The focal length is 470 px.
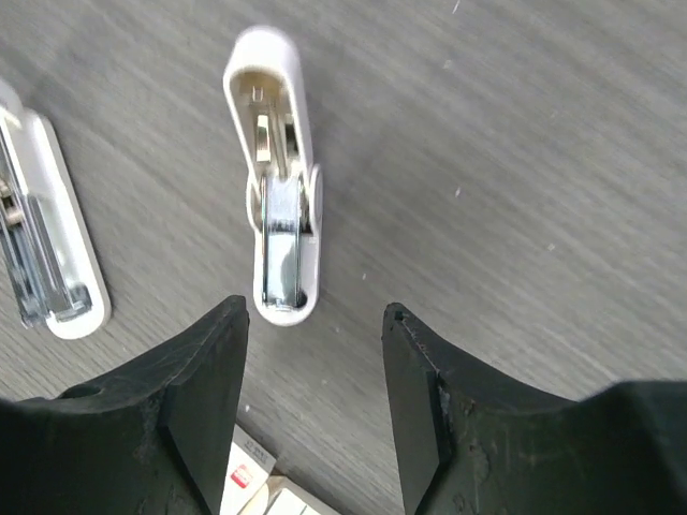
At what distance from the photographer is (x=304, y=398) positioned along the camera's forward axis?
20.2 cm

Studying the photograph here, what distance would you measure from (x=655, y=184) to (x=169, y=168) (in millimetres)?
206

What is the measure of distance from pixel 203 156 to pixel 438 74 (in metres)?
0.11

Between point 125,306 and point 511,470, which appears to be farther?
point 125,306

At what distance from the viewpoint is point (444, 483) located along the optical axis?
74 millimetres

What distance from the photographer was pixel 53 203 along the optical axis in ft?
0.65

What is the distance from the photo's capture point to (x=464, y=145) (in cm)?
19.7

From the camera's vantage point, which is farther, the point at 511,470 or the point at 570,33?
the point at 570,33

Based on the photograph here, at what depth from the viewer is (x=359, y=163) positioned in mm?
201

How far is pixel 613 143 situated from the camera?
0.633ft

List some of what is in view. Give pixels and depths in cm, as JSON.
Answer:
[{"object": "short stapler", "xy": [278, 182], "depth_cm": 18.2}]

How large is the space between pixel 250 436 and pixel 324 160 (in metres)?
0.13

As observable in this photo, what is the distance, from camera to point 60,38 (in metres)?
0.21

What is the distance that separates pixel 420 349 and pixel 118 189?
0.17 m

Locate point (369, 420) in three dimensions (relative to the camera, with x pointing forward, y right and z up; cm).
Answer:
(20.0, 1.1, -7.0)

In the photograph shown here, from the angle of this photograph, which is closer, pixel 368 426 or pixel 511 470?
pixel 511 470

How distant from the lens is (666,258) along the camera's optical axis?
19.1 centimetres

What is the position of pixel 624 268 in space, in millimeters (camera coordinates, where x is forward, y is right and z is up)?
(193, 114, -5)
